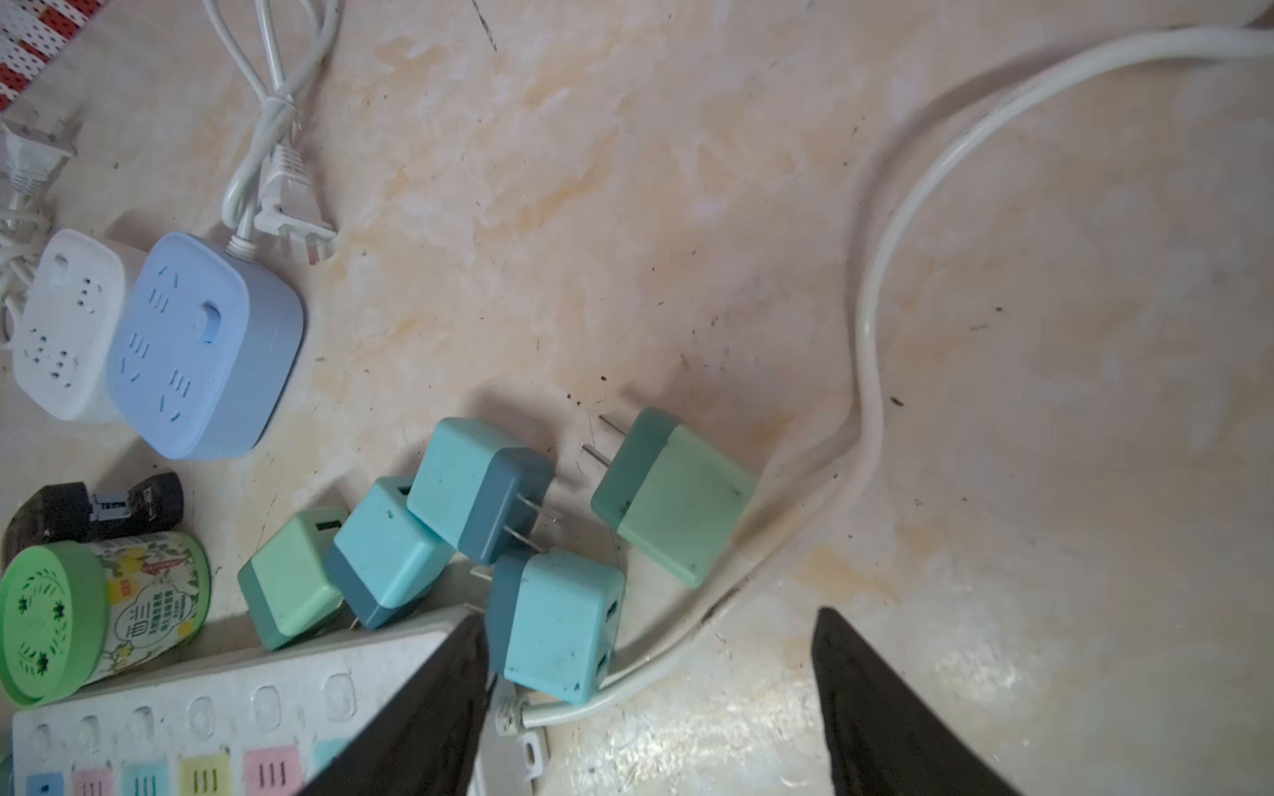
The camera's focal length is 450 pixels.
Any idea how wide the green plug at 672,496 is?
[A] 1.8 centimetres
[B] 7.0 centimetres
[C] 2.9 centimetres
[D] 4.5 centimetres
[D]
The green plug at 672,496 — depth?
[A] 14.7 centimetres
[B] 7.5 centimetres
[A]
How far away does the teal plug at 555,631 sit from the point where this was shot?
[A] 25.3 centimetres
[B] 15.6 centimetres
[B]
